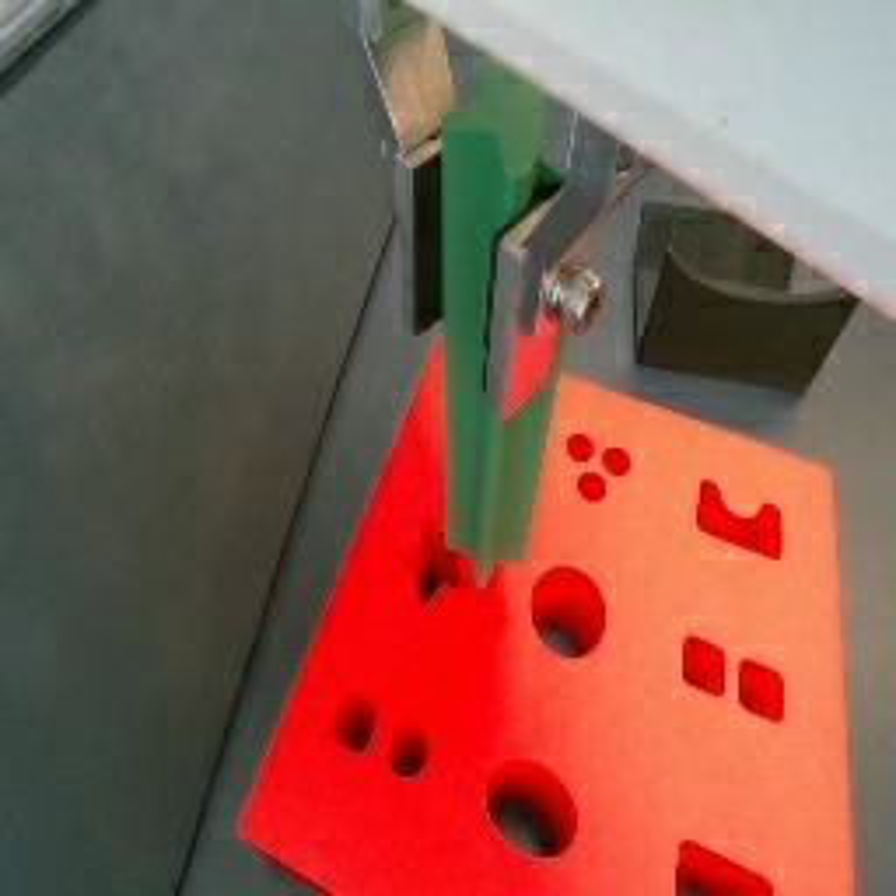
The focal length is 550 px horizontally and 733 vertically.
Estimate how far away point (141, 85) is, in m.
0.32
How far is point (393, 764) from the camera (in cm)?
23.7
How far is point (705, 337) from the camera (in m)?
0.38
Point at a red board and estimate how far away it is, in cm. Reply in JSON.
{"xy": [691, 733], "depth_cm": 23.3}
